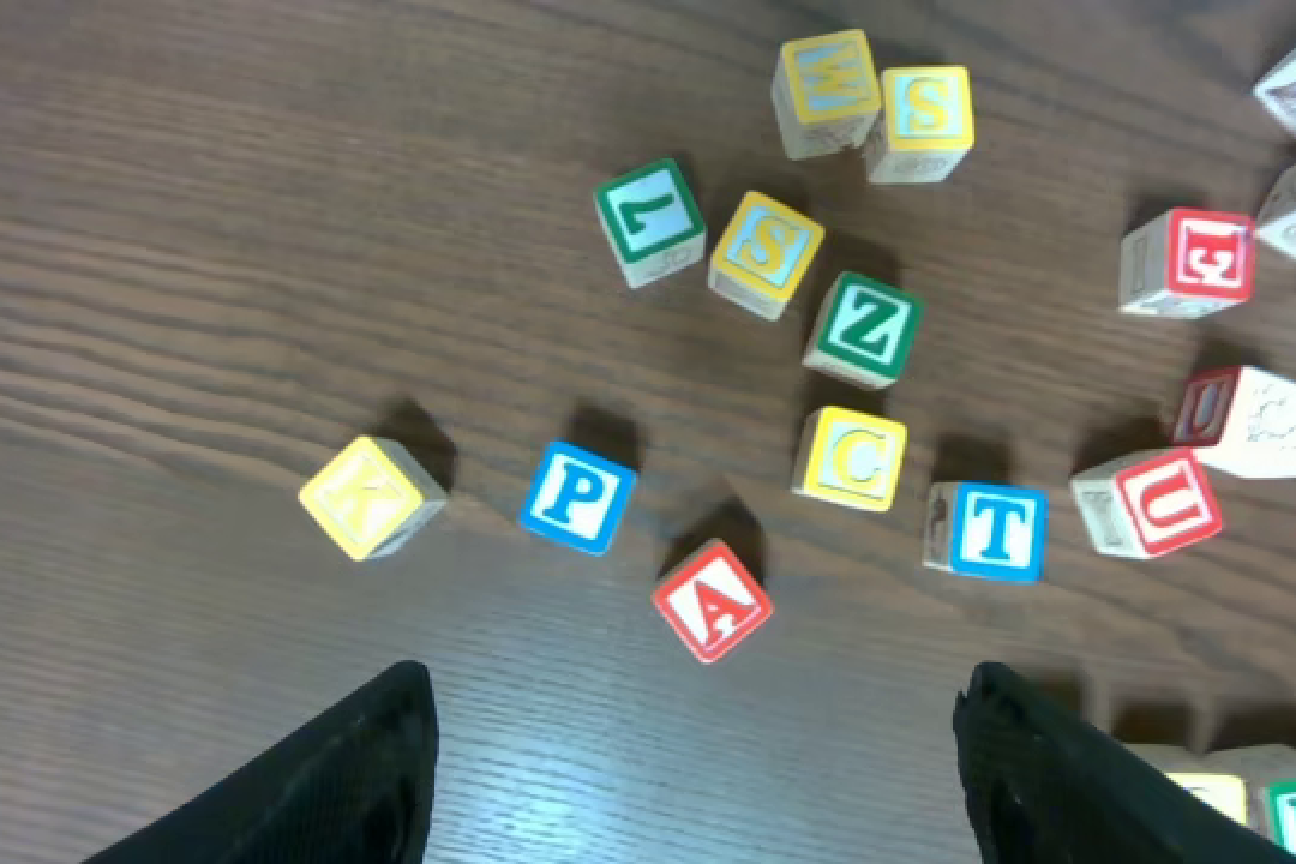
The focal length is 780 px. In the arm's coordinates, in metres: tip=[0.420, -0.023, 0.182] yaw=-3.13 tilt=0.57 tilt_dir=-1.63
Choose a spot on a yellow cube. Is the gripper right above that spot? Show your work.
Yellow cube: pixel (853, 442)
Going straight down, the gripper lands at: (665, 592)
Gap right in the picture ≈ 0.063 m
Gap up in the picture ≈ 0.049 m
Picture right, in the arm's axes = (cos(yaw), sin(yaw)) = (cos(-3.13), sin(-3.13)) = (-1.000, -0.012)
Picture up, in the arm's axes = (-sin(yaw), cos(yaw)) = (0.012, -1.000)
Move = gap right × picture right + gap up × picture up = 0.063 × (-1.000, -0.012) + 0.049 × (0.012, -1.000) = (-0.062, -0.050) m
Goal = tip + move = (0.420, -0.023) + (-0.062, -0.050) = (0.358, -0.073) m
Length of the move = √((-0.062)² + (-0.050)²) = 0.080 m
Lined up (within 0.02 m)? 0.080 ≥ 0.02, so no
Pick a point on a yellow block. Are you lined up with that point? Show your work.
Yellow block: pixel (927, 92)
Going straight down, the gripper lands at: (665, 592)
Gap right in the picture ≈ 0.089 m
Gap up in the picture ≈ 0.171 m
Picture right, in the arm's axes = (cos(yaw), sin(yaw)) = (cos(-3.13), sin(-3.13)) = (-1.000, -0.012)
Picture up, in the arm's axes = (-sin(yaw), cos(yaw)) = (0.012, -1.000)
Move = gap right × picture right + gap up × picture up = 0.089 × (-1.000, -0.012) + 0.171 × (0.012, -1.000) = (-0.087, -0.172) m
Goal = tip + move = (0.420, -0.023) + (-0.087, -0.172) = (0.333, -0.195) m
Length of the move = √((-0.087)² + (-0.172)²) = 0.193 m
Lined up (within 0.02 m)? 0.193 ≥ 0.02, so no
